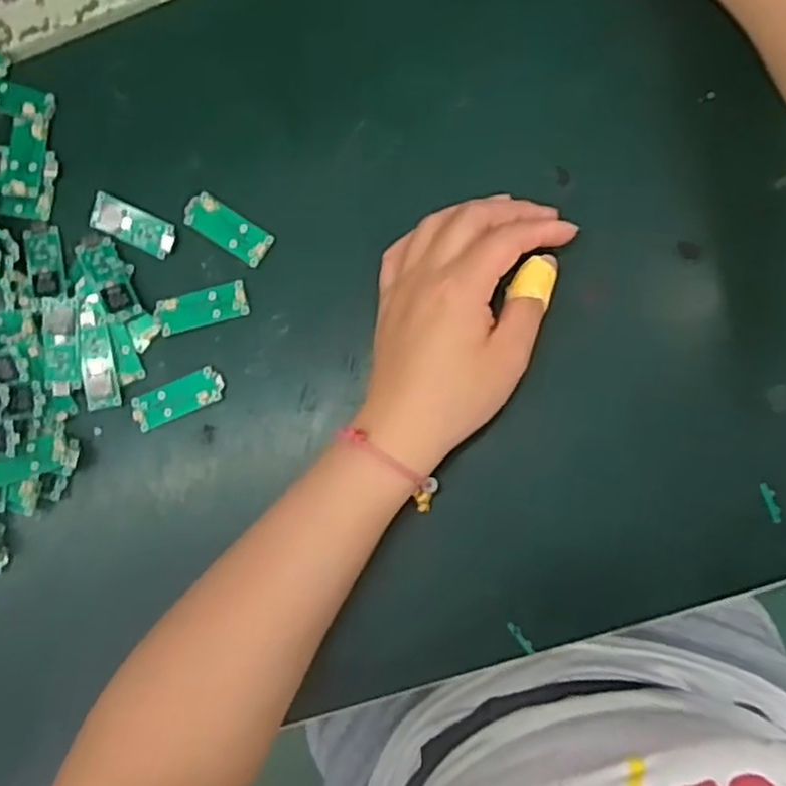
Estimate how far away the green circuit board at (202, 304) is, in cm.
40.5
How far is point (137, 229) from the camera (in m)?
0.41
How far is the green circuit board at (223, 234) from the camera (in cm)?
40.9
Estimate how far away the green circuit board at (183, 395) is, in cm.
40.3
